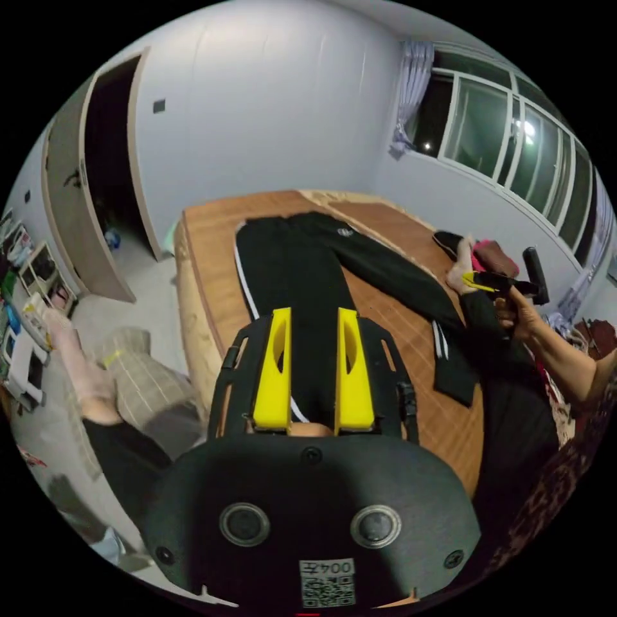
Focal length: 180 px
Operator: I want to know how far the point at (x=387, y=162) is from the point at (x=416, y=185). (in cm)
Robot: 59.1
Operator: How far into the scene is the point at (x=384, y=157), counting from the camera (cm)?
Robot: 197.0
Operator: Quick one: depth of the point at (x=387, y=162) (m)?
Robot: 1.985
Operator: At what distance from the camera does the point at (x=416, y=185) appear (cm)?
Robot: 184.2
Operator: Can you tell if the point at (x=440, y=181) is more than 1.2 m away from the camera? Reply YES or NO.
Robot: YES.
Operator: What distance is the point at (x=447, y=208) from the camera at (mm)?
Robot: 1659
